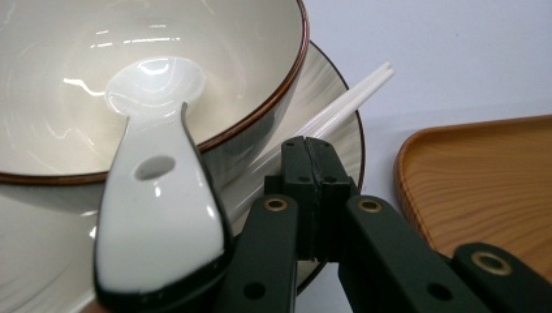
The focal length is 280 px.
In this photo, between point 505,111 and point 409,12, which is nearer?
point 505,111

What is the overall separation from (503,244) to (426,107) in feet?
0.292

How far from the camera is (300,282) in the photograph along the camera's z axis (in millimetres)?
79

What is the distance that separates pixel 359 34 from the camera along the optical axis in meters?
0.216

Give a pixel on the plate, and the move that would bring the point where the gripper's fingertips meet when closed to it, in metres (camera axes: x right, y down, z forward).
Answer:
[341,133], offset (0.018, -0.012, 0.009)

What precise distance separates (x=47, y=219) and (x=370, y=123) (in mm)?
166

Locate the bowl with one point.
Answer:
(69,60)

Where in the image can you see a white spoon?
(156, 215)

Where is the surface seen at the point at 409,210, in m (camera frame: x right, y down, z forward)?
(0.062, 0.025, 0.130)

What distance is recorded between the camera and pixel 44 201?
66mm

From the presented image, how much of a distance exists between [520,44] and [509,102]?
80 mm

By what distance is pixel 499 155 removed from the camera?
6.36 inches

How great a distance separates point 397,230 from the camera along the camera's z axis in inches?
2.48

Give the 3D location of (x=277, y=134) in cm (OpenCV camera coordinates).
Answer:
(0.1, -1.1, 14.8)

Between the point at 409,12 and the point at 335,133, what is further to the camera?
the point at 409,12

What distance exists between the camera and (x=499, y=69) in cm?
21.3

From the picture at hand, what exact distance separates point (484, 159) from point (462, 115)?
3.7cm

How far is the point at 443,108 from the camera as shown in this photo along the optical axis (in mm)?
183

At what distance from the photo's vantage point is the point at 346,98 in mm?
130

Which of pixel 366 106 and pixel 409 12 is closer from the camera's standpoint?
pixel 366 106
